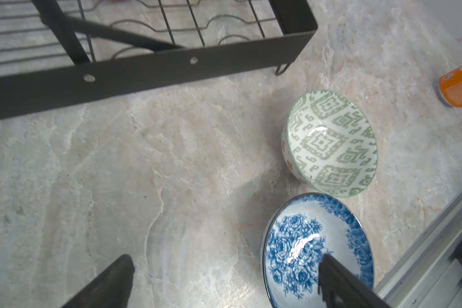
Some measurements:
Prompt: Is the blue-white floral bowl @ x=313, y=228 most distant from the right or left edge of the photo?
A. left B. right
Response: A. left

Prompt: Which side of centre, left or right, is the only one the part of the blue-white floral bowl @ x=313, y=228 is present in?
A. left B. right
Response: B. right

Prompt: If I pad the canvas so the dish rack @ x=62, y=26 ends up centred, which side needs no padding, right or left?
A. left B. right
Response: B. right

